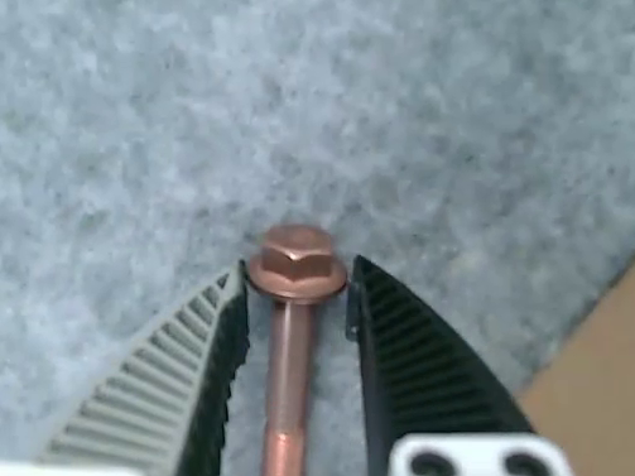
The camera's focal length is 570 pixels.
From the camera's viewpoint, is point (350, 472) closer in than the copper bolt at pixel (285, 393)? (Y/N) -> N.
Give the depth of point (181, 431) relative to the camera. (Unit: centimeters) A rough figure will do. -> 8 cm.
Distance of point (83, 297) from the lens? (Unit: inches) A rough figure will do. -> 5 in.
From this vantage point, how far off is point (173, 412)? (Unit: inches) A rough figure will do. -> 3 in.
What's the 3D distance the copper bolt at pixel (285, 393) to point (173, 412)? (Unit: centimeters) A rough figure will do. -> 4 cm.
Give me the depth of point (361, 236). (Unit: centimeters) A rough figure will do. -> 12 cm.
